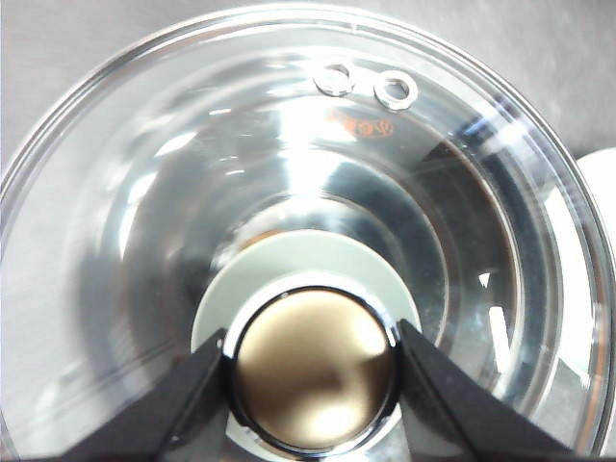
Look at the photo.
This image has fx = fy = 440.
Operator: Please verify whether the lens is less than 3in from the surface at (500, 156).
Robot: no
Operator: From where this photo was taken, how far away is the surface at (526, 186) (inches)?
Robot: 7.6in
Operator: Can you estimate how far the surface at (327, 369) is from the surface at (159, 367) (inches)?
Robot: 6.6in
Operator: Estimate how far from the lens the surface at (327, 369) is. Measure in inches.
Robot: 4.2in
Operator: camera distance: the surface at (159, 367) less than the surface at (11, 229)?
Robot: no
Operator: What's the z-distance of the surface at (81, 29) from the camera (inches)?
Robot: 14.3in
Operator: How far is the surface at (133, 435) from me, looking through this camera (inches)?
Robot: 2.9in
